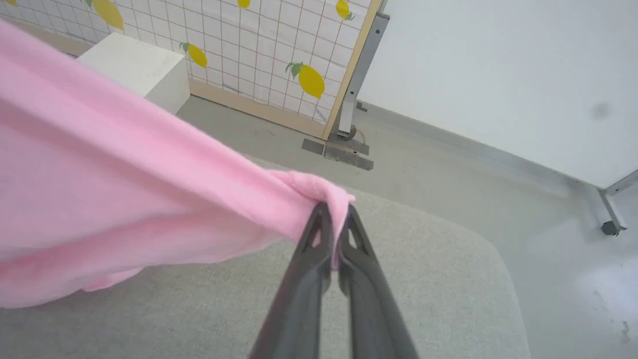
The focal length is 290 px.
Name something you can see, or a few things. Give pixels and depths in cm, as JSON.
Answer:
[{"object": "smooth grey floor", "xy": [462, 166], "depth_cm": 109.3}]

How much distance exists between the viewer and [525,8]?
0.718m

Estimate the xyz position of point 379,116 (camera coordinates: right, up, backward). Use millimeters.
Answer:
(234, 240, -1097)

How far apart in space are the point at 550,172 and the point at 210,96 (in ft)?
4.642

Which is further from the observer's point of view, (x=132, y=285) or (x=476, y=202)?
(x=476, y=202)

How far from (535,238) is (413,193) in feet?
1.572

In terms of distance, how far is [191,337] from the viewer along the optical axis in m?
0.262

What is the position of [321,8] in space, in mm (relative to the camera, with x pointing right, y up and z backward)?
(7, 395, -664)

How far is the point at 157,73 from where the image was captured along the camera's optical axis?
77.1 cm

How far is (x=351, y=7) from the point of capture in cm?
64.9

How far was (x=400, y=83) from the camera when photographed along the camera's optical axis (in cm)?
95.1

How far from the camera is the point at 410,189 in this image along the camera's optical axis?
96.0 cm

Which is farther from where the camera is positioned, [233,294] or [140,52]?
[140,52]

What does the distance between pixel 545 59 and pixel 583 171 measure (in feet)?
1.810

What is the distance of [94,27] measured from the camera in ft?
2.700

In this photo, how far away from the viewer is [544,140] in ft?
3.282

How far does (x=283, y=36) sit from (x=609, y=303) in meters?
1.340
